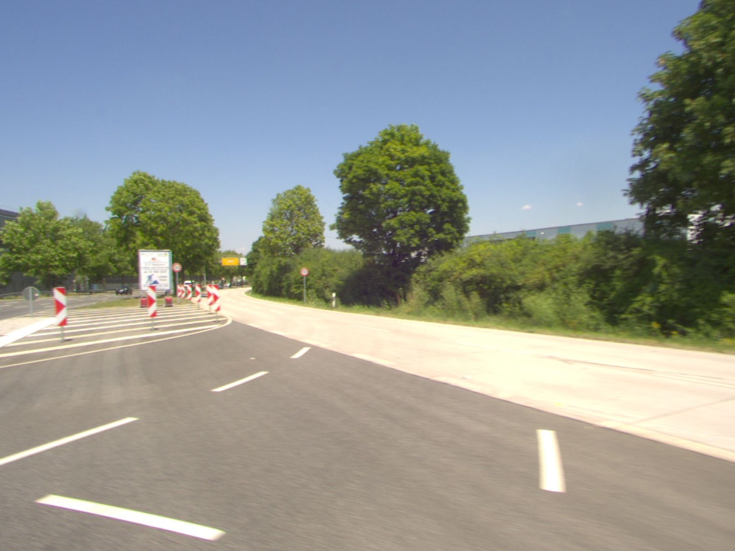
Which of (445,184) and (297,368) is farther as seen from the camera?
(445,184)

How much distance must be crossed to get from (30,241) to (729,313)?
85746 millimetres

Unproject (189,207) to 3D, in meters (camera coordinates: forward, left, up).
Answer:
(53.41, 19.16, 7.06)

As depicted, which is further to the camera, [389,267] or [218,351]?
[389,267]

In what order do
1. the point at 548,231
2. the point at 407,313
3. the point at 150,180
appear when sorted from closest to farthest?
1. the point at 407,313
2. the point at 150,180
3. the point at 548,231

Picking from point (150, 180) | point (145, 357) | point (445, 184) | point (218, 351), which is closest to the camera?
point (145, 357)

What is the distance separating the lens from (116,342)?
1303cm

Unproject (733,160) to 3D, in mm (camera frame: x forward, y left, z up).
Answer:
(12661, -9657, 2915)

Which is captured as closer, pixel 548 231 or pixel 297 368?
pixel 297 368

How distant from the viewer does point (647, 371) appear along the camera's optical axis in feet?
28.3

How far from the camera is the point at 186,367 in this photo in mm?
9113

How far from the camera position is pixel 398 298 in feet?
96.4

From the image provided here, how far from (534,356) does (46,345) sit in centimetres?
1224

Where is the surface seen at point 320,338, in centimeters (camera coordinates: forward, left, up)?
(1356, 129, -169)

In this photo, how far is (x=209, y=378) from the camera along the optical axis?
312 inches

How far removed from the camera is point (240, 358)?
391 inches

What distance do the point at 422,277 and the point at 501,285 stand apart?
27.8 feet

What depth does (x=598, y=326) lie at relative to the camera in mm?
16581

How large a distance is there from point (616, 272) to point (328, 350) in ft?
36.5

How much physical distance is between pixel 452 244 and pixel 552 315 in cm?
1393

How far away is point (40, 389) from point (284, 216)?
5293 cm

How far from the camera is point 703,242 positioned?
15.1 metres

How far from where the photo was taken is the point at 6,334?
1411cm
